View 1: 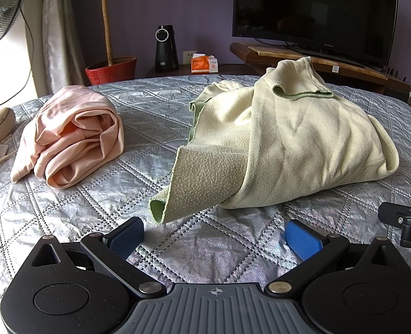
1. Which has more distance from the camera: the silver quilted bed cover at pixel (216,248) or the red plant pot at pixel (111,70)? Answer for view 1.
the red plant pot
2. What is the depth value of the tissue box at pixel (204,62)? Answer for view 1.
0.884 m
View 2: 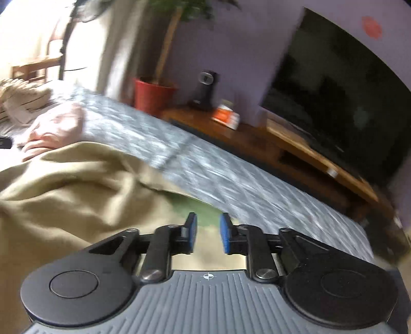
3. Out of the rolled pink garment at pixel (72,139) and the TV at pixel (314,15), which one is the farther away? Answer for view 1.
the TV
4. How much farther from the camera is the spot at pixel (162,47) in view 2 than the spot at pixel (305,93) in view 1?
0.863 m
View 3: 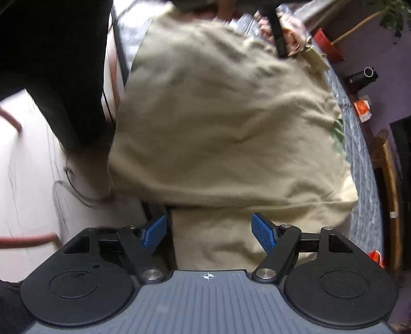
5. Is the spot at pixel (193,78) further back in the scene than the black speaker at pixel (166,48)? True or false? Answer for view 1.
false
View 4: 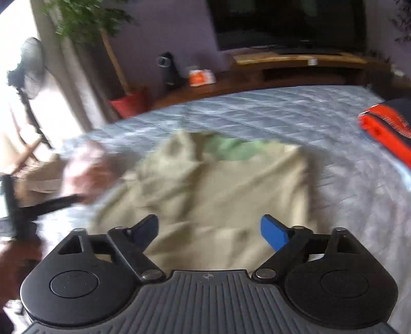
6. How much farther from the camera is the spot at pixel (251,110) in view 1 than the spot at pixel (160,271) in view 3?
0.130 m
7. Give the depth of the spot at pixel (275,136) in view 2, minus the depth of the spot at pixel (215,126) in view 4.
0.418 m
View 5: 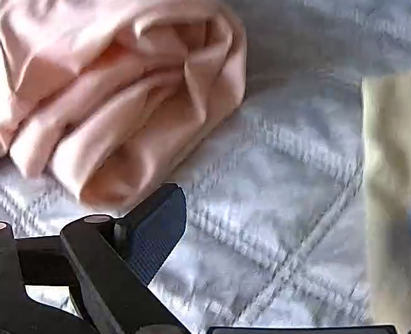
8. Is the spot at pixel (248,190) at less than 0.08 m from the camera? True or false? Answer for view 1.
false
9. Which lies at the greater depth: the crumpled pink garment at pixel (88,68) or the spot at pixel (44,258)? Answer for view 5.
the crumpled pink garment at pixel (88,68)
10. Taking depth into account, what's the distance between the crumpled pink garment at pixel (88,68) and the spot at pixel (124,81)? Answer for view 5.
0.017 m
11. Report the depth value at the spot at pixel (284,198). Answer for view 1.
0.137 m
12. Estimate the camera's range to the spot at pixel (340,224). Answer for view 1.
0.135 m
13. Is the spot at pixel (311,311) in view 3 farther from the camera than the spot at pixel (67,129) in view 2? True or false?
false
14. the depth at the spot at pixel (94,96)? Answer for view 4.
0.944 m
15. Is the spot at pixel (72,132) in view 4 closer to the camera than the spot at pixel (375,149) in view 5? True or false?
false
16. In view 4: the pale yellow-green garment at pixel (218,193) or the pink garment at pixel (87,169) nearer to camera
the pale yellow-green garment
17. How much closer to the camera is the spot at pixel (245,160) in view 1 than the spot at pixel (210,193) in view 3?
0.080 m
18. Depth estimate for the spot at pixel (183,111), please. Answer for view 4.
0.478 m
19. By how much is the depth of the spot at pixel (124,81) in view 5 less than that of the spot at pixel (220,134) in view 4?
0.162 m
